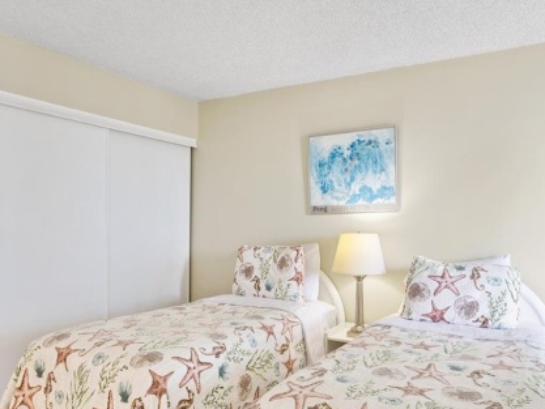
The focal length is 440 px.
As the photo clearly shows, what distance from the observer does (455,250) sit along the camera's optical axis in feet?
9.95

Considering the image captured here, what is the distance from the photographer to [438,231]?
3107 mm

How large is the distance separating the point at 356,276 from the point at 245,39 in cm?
174

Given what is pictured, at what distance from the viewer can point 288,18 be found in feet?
8.55

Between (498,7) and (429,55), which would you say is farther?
(429,55)

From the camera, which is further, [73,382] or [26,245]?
[26,245]

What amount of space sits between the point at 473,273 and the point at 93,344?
2.08 meters

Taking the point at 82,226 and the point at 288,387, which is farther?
the point at 82,226

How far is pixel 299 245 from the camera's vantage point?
11.9 ft

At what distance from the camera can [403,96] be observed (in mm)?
3330

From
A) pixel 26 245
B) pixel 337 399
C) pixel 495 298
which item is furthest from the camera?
pixel 26 245

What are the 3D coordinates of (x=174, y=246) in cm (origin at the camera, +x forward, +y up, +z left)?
(405, -41, 90)

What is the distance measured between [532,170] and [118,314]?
10.5ft

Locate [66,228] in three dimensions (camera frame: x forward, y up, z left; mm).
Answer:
(3134, -182, 1462)

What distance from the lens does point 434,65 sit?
127 inches

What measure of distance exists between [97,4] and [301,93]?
177cm

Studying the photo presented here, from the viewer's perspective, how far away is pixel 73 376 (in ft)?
6.47

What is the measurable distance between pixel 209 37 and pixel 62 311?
211cm

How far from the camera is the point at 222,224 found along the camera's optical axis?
13.5 ft

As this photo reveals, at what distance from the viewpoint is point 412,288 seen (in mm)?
2577

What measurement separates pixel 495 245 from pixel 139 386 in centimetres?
240

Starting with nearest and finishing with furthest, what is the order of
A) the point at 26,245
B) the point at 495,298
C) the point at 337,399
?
1. the point at 337,399
2. the point at 495,298
3. the point at 26,245

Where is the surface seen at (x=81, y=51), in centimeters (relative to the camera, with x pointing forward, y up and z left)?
(315, 104, 132)
